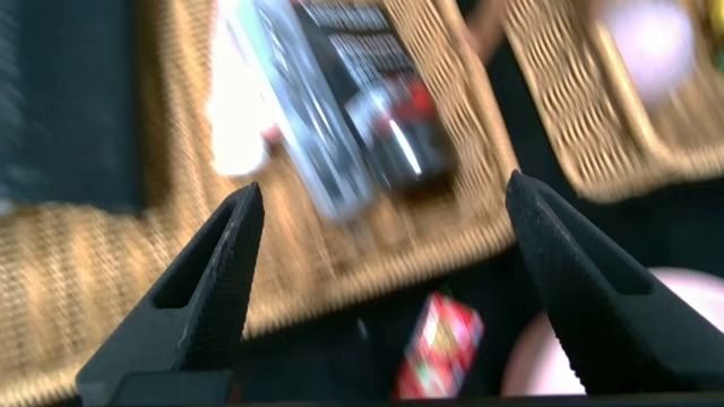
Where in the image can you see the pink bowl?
(543,362)

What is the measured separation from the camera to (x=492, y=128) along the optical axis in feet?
0.578

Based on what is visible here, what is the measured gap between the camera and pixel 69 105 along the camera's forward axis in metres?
0.175

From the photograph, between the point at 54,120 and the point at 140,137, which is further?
the point at 140,137

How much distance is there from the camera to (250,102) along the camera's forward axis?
0.204 metres

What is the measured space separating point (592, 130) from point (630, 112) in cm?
2.8

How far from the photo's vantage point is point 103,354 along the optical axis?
65 millimetres

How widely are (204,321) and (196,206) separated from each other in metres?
0.160

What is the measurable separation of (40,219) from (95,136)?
7.5 centimetres

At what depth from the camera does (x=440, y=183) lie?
0.228m

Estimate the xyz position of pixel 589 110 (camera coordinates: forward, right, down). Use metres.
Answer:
(0.210, 0.136, -0.053)

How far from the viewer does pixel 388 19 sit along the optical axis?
0.768ft

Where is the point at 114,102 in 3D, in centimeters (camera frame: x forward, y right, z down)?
(18.8, -12.4, -5.2)

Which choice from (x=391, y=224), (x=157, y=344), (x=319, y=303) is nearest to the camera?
(x=157, y=344)

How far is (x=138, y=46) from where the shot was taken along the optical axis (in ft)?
0.678

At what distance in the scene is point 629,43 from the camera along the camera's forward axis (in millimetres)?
200

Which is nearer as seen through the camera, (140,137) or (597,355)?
(597,355)

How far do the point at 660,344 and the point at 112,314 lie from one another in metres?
0.239
